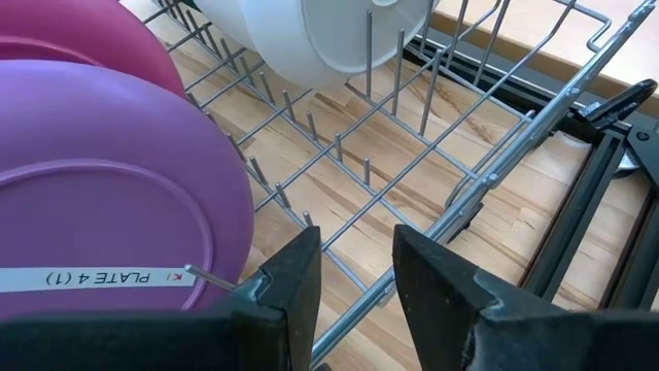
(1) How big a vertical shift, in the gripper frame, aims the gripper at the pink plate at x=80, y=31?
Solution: Up by 70mm.
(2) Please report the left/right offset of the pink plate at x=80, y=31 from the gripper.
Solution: Left by 143mm.
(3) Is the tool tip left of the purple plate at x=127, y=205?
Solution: No.
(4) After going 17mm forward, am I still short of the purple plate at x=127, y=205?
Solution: Yes.
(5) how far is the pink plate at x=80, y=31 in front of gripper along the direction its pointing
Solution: 97mm.
